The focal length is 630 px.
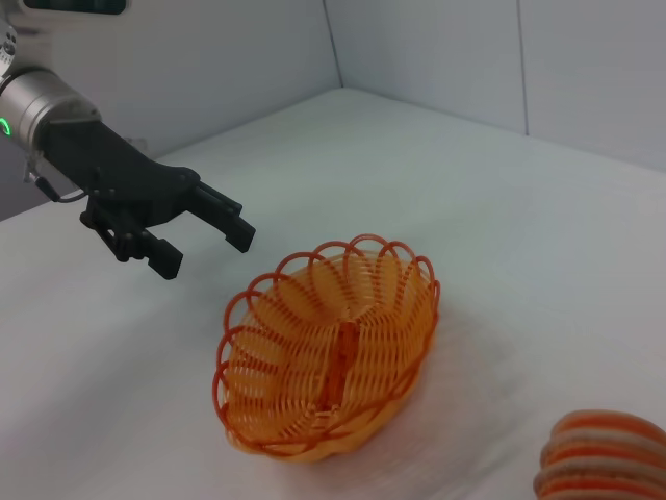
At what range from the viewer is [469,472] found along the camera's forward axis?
1.026 ft

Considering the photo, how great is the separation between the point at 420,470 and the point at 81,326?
33.3 cm

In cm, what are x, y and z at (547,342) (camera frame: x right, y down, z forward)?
(12.4, 5.4, 37.8)

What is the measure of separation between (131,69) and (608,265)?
25.56 inches

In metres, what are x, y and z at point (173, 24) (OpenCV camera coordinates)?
(-0.217, -0.297, 0.830)

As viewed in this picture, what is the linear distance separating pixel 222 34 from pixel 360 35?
0.19 m

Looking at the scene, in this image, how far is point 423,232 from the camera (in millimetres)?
526

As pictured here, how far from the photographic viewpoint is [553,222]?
1.616 feet

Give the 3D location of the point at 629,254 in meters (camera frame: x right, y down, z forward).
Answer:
(0.197, 0.002, 0.434)

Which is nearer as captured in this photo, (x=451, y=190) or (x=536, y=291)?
(x=536, y=291)

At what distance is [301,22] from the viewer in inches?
35.88

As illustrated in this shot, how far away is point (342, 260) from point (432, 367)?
10.6 centimetres

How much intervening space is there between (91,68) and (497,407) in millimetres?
684

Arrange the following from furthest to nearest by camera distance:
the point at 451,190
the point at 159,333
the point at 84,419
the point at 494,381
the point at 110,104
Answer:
the point at 110,104 > the point at 451,190 > the point at 159,333 > the point at 84,419 > the point at 494,381

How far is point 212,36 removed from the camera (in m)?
0.86

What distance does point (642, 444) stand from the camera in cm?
26.9

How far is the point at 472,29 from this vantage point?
2.134 feet

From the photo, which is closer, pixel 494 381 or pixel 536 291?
pixel 494 381

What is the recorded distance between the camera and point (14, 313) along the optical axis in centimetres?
57.8

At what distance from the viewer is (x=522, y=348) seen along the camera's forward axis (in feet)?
1.24

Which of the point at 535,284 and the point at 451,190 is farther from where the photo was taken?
the point at 451,190

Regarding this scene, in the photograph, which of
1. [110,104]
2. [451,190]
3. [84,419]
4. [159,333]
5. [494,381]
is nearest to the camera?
[494,381]

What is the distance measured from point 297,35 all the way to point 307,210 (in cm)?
40.5
